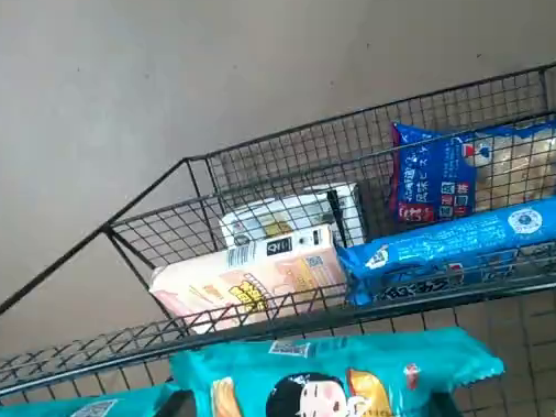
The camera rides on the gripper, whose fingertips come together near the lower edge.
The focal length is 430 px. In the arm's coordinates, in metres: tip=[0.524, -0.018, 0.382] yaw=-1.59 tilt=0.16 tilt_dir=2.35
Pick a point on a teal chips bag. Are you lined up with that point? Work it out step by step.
Teal chips bag: at (336, 407)
Going straight down, the gripper lands at: (314, 398)
Offset right in the image ≈ 0.010 m
Offset up in the image ≈ 0.003 m
Image right, in the arm's axes = (cos(yaw), sin(yaw)) = (cos(-1.59), sin(-1.59)) = (-0.019, -1.000)
Image up, in the arm's axes = (-sin(yaw), cos(yaw)) = (1.000, -0.019)
Move = offset right × image right + offset up × image up = 0.010 × (-0.019, -1.000) + 0.003 × (1.000, -0.019) = (0.003, -0.010) m
Target = tip + move = (0.524, -0.018) + (0.003, -0.010) = (0.527, -0.028) m
Distance to move = √(0.003² + (-0.010)²) = 0.010 m
Lined up (within 0.02 m)? 0.010 < 0.02, so yes
